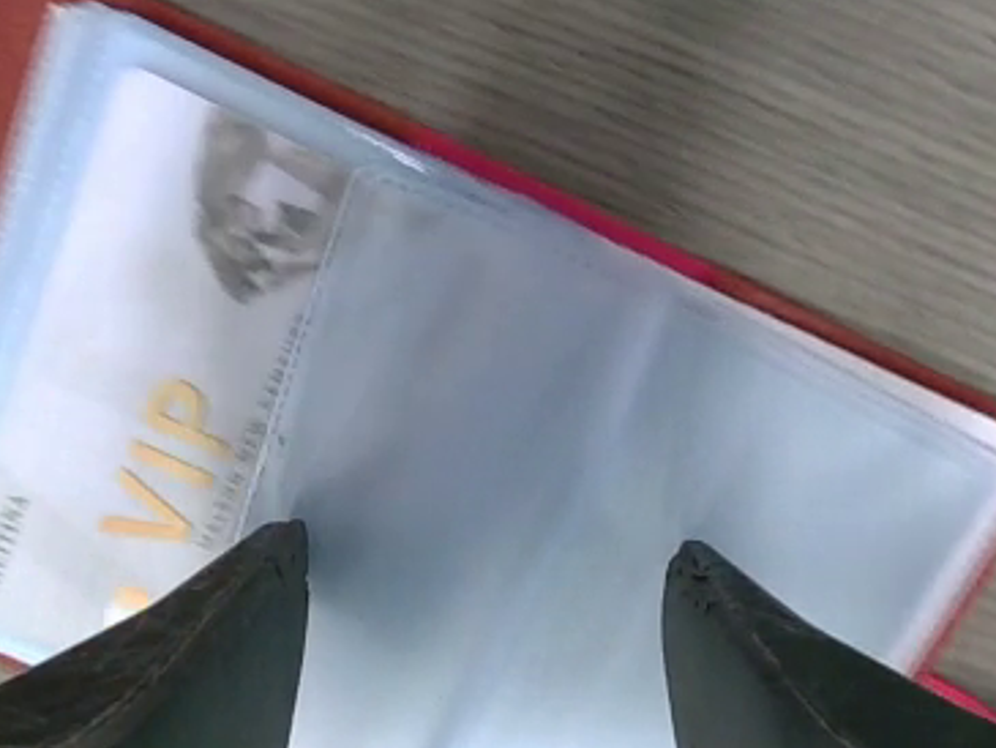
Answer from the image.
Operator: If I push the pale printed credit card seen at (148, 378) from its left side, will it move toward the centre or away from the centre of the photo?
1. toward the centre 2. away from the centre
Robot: 1. toward the centre
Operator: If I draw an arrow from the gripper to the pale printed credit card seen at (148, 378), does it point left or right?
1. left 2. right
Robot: 1. left
